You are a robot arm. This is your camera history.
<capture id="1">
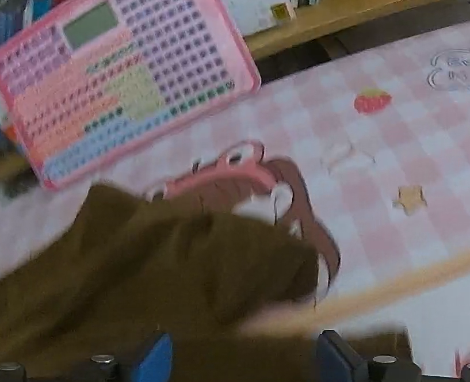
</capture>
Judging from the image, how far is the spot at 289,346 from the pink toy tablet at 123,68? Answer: My estimate is 38.8 centimetres.
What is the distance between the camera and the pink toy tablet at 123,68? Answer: It's about 49.8 centimetres away.
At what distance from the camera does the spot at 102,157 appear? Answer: Somewhere near 52.6 centimetres.
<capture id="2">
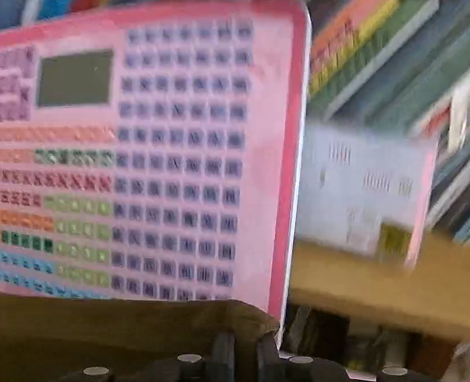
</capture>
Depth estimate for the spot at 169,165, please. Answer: About 25.4 centimetres from the camera.
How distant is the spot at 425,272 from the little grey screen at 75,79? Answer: I get 26.3 centimetres.
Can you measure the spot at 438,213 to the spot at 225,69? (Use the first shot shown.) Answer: 30.6 centimetres
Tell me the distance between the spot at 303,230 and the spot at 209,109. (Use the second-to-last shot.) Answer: Around 23.8 centimetres, point to point.
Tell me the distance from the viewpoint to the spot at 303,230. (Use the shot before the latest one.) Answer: 32.1 centimetres.
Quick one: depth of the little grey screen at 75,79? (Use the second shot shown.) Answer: I'd say 27.4 centimetres.
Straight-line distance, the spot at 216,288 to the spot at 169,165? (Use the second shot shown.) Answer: Best guess: 7.7 centimetres.
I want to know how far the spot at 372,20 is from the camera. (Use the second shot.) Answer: It's roughly 23.5 centimetres from the lens.
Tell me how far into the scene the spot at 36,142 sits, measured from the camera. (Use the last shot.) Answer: 28.7 centimetres, roughly.
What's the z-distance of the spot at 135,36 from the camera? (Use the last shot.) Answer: The spot at 135,36 sits about 25.8 centimetres away.
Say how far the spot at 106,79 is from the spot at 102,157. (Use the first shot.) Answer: 9.8 centimetres
